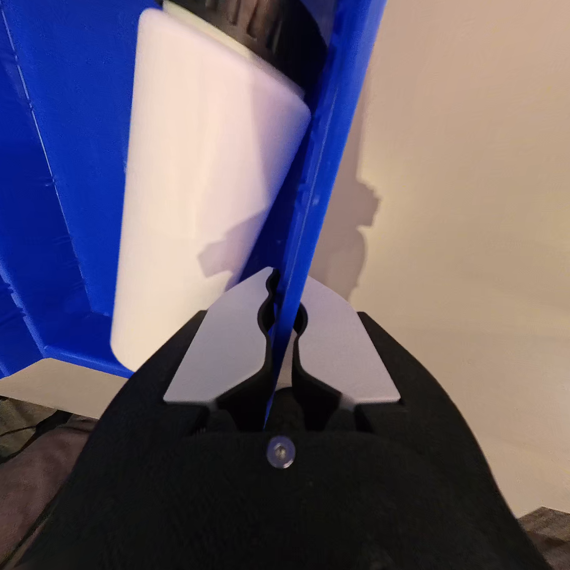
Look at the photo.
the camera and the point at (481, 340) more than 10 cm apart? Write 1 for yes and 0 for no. 1
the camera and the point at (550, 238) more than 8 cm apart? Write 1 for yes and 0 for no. 1
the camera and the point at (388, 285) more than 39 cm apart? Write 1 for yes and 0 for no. 0
